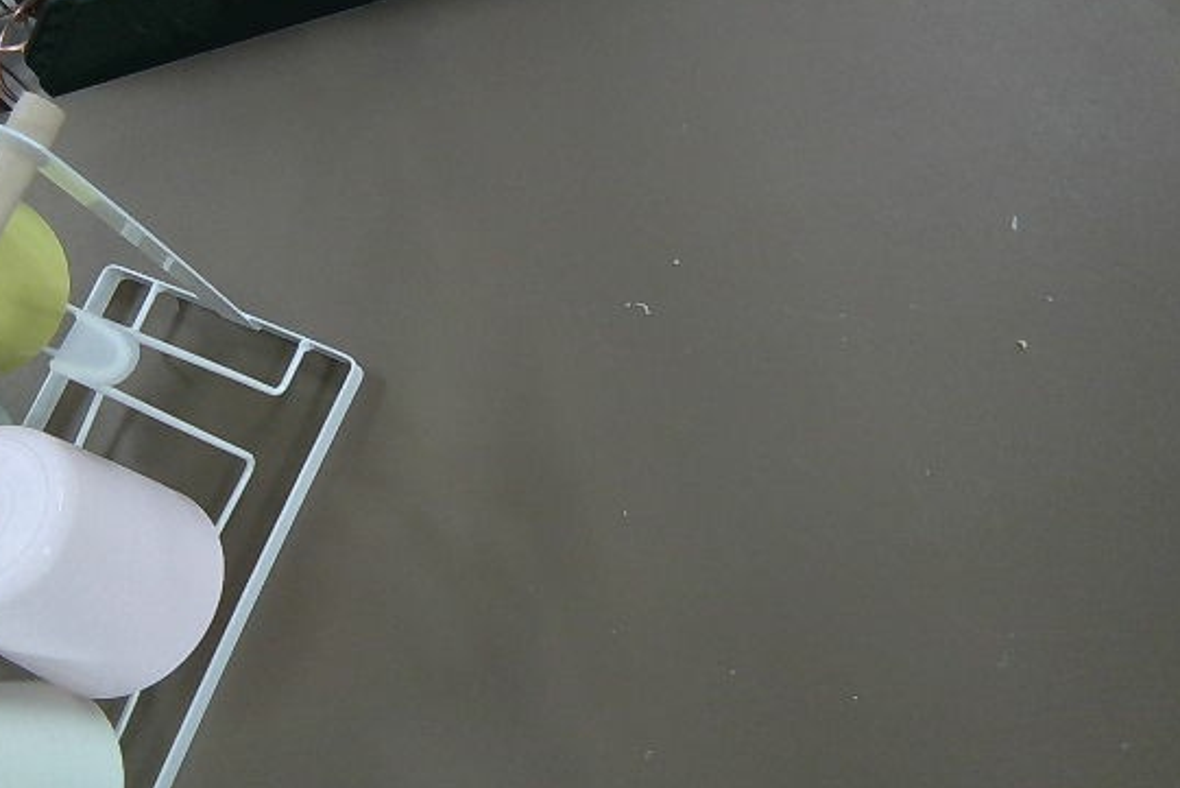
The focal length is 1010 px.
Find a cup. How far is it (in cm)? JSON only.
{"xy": [53, 553], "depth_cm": 28.4}
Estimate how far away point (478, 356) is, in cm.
45.2
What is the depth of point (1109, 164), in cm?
44.3
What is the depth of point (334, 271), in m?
0.471
